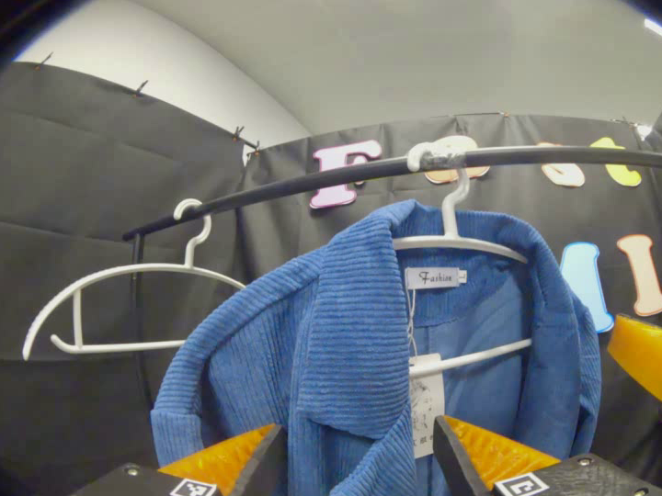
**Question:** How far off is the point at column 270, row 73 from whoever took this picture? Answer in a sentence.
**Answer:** The camera is separated from the point at column 270, row 73 by 2078 mm.

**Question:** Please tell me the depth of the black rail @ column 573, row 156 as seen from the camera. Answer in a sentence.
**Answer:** In camera coordinates, the black rail @ column 573, row 156 has a depth of 170 mm.

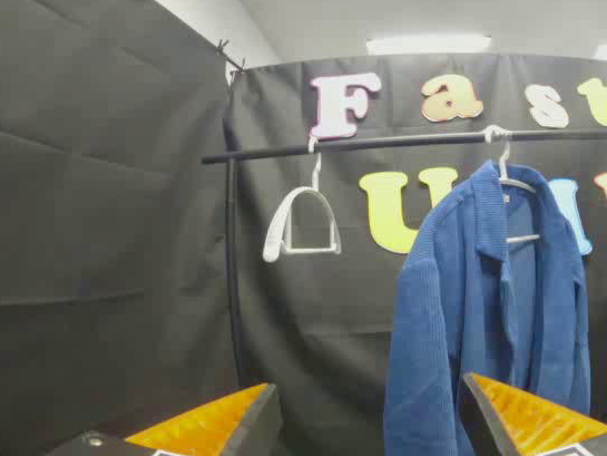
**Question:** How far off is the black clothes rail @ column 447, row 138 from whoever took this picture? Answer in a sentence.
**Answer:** The camera is separated from the black clothes rail @ column 447, row 138 by 532 mm.

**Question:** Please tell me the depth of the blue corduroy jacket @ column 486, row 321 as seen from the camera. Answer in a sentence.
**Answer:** In camera coordinates, the blue corduroy jacket @ column 486, row 321 has a depth of 425 mm.

